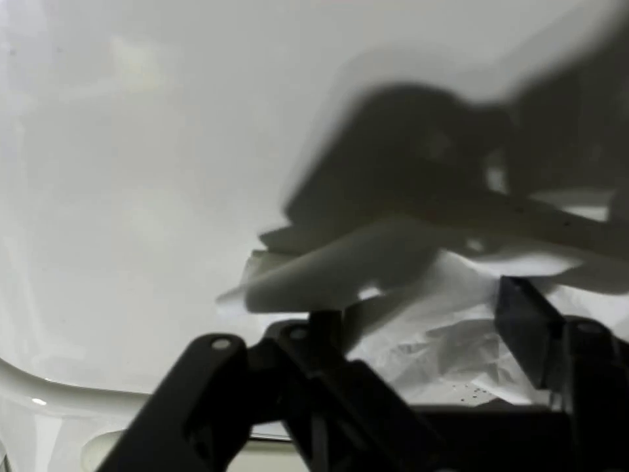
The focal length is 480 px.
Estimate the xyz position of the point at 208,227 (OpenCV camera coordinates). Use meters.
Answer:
(-0.032, -0.002, 0.147)

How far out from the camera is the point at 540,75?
106 mm

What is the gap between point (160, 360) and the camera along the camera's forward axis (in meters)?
0.217

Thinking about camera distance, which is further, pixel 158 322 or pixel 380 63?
pixel 158 322

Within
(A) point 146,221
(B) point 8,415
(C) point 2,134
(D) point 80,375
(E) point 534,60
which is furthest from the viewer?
(B) point 8,415

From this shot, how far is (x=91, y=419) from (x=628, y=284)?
262 millimetres

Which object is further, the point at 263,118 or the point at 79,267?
the point at 79,267

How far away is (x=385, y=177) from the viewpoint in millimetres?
131

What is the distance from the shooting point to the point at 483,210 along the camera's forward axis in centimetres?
13.5

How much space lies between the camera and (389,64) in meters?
0.104

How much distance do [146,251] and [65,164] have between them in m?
0.038

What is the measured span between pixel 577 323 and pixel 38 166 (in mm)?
147

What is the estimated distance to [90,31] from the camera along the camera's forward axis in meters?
0.100

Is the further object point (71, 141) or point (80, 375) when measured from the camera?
point (80, 375)

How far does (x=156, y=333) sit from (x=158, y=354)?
1.9 centimetres

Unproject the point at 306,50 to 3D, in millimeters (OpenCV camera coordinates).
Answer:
(-2, -39, 102)

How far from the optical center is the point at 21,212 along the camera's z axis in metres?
0.145

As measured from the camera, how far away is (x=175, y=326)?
193mm

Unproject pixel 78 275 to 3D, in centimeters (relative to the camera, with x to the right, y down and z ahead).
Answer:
(-8.0, 1.4, 16.8)

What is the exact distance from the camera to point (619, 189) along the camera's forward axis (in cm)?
13.3

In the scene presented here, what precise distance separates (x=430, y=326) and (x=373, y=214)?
0.049 meters

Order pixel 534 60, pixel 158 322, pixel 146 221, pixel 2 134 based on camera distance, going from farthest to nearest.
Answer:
pixel 158 322 > pixel 146 221 > pixel 2 134 > pixel 534 60
